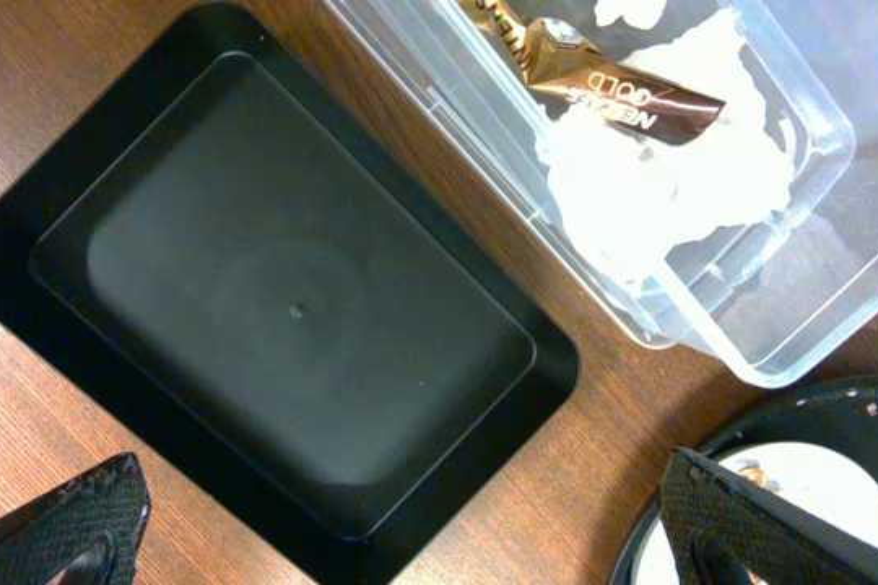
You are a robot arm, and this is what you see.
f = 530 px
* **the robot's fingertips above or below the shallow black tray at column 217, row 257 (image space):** below
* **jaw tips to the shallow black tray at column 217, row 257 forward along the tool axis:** 19.9 centimetres
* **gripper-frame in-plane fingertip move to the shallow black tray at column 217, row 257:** 10.5 centimetres to the left, 3.8 centimetres down
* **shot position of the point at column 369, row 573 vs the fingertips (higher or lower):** lower
